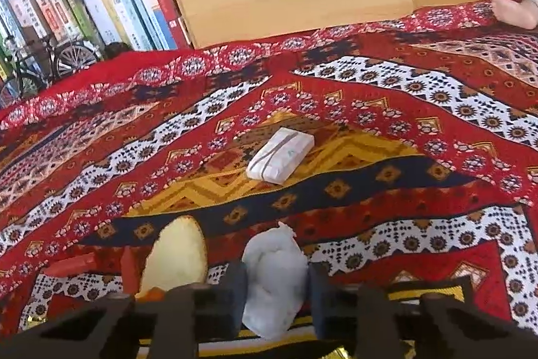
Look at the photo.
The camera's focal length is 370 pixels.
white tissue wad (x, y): 274,276
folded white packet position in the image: 280,161
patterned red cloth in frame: Y.
